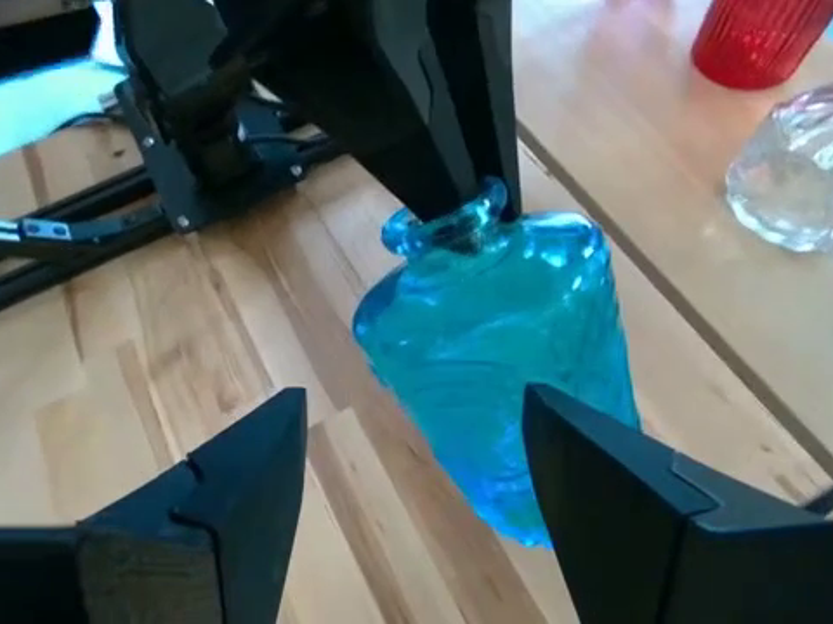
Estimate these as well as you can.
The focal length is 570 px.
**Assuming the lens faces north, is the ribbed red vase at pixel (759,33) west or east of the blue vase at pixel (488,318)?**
east

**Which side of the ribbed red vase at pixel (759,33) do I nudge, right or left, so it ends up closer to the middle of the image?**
right

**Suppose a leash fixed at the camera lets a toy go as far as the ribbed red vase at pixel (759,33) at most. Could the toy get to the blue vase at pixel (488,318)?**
yes

